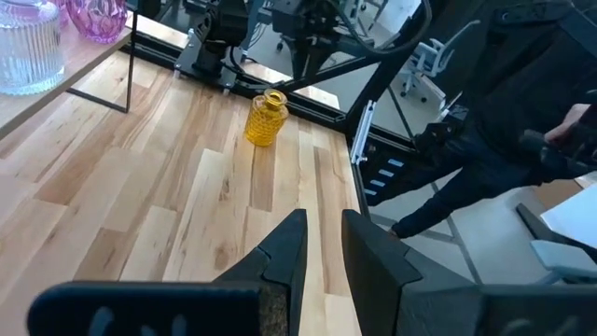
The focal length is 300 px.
<question>How far away from the viewer does point (201,62) sit, in m? Number only.</question>
<answer>0.65</answer>
<question>quick q: point (447,64) under 7 meters from the cam? (Y/N)</question>
<answer>Y</answer>
<question>In this picture, how far from the camera is point (402,82), in m? Number only.</question>
<answer>3.90</answer>
